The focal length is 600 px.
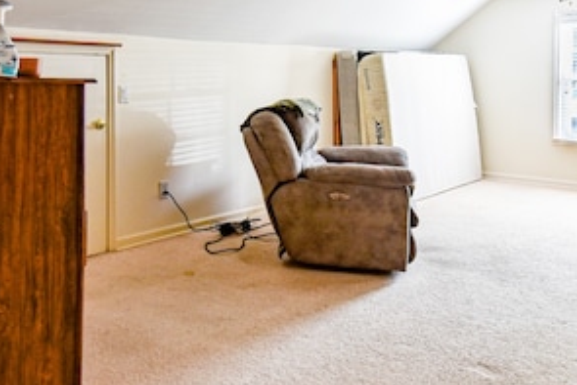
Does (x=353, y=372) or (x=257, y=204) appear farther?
(x=257, y=204)

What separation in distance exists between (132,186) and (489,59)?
15.5 ft

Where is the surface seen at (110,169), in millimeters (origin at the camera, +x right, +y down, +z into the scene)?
(-1255, -169, 4143)

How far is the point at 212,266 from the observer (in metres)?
3.98

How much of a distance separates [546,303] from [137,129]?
278 centimetres

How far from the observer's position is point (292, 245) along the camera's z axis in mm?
3976

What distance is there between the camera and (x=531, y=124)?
22.9 feet

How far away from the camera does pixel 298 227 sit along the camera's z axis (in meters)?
3.93

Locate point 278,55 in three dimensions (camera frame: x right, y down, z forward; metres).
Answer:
(-0.10, -1.28, 5.49)

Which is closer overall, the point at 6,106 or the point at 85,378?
the point at 6,106

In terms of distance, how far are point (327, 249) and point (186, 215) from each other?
4.55 ft

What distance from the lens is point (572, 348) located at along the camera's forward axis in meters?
3.01

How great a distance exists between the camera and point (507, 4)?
6.91 metres

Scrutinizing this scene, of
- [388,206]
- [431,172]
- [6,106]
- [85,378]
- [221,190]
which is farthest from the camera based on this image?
[431,172]

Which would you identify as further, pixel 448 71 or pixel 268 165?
pixel 448 71

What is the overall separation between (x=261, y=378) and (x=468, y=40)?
577 cm

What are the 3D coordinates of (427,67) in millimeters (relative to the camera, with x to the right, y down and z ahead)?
(1449, -1347, 6457)

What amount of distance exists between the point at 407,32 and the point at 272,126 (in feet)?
11.4

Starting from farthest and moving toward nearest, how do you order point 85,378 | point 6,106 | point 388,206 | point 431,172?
point 431,172
point 388,206
point 85,378
point 6,106

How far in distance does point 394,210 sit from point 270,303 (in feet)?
3.18

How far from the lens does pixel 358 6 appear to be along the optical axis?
5.54 m

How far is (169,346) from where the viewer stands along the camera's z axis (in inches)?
112

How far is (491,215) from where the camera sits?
18.1 feet
